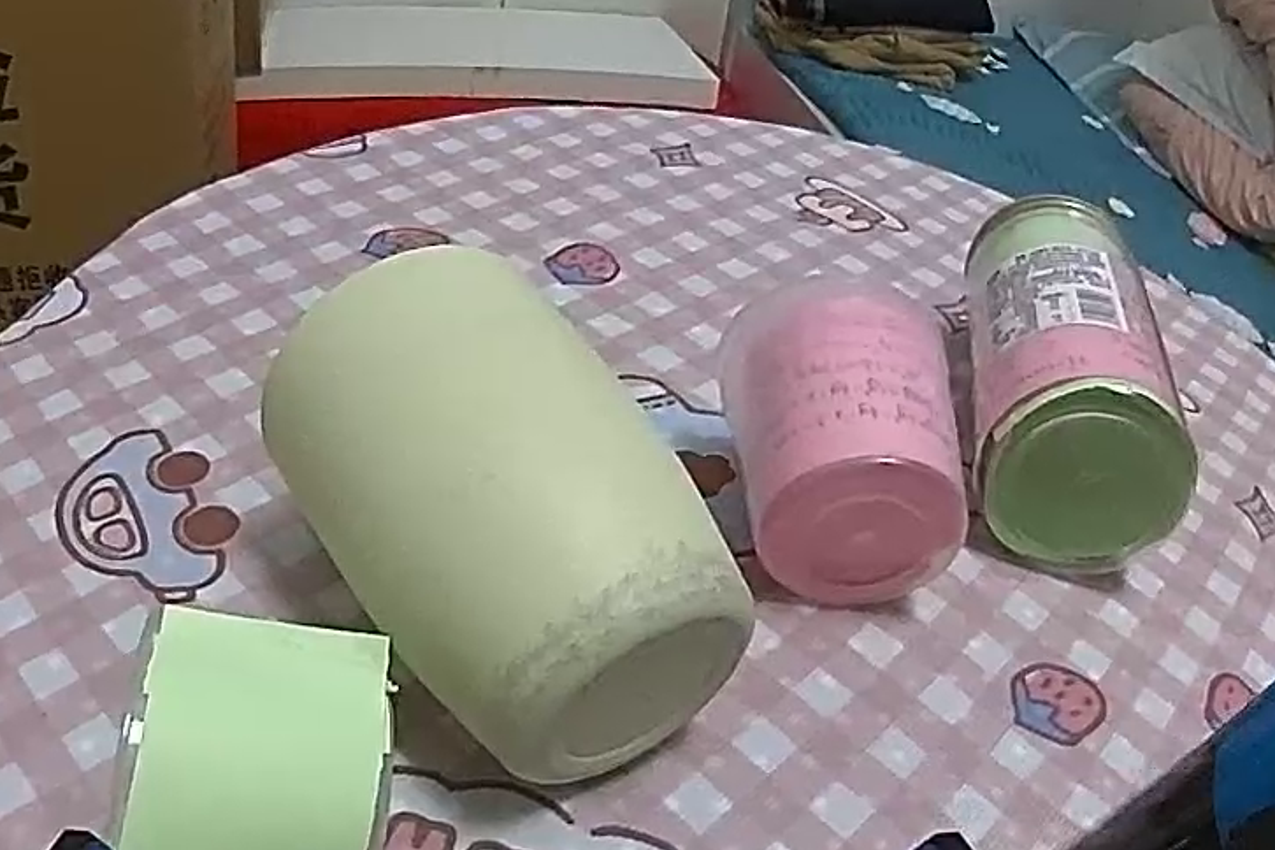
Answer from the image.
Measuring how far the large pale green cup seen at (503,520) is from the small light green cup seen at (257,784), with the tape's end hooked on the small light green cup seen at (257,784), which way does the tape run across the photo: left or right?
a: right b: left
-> a
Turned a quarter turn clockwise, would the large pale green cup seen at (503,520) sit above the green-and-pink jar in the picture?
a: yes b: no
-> a
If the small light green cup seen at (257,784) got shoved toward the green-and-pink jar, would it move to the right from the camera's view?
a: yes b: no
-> a
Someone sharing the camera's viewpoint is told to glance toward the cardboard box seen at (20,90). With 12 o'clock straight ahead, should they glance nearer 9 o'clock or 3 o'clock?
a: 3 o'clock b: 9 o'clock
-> b
